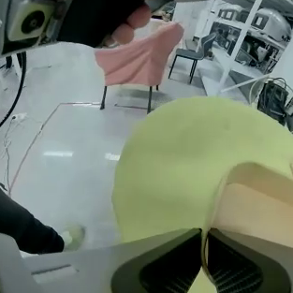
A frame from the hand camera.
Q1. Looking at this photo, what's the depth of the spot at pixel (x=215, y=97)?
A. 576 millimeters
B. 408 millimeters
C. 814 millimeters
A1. B. 408 millimeters

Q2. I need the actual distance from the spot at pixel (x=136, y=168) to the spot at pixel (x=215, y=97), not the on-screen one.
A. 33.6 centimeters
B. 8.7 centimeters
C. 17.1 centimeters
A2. A. 33.6 centimeters

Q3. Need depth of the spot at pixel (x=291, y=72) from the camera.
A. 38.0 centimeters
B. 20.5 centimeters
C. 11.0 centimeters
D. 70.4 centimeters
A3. D. 70.4 centimeters

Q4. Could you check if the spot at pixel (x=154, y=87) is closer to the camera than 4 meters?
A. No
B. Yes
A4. B. Yes

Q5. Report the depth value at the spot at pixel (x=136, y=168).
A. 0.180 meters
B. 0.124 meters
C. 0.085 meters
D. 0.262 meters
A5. D. 0.262 meters

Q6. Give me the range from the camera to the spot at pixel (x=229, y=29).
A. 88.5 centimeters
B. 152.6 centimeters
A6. B. 152.6 centimeters

